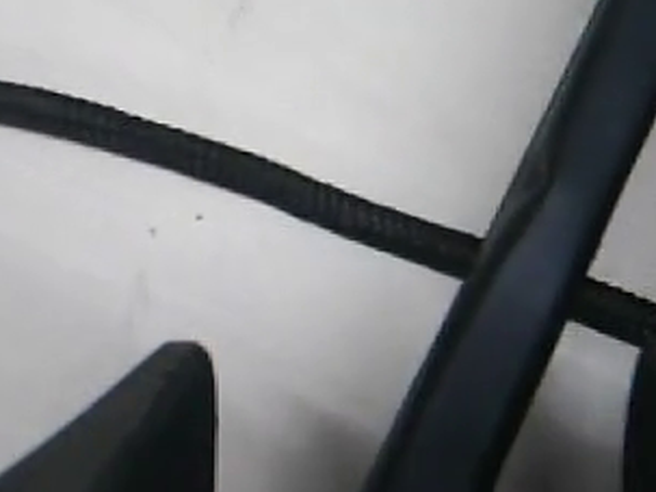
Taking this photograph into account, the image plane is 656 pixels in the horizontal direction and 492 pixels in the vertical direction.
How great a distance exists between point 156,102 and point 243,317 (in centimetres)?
4.1

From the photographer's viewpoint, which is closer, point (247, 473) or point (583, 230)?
point (583, 230)

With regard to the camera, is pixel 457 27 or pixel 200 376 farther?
pixel 457 27

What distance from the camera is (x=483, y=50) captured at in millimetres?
190

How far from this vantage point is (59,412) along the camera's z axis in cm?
18.0

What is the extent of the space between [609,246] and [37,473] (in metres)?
0.120

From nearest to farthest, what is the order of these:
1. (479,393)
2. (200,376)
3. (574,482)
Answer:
(200,376) → (479,393) → (574,482)

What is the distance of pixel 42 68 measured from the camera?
0.191 meters

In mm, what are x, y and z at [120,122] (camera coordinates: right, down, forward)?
(-36, -22, 188)

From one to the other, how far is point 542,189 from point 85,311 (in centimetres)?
8.2

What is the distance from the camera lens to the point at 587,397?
178mm

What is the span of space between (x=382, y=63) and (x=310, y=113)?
0.052ft

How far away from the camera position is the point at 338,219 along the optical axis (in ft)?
0.601

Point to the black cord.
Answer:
[139, 139]

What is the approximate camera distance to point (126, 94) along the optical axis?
190 mm

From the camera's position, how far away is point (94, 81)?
0.625 ft

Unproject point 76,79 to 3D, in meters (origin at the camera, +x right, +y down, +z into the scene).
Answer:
(-0.044, -0.030, 0.191)

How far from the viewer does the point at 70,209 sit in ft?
0.611
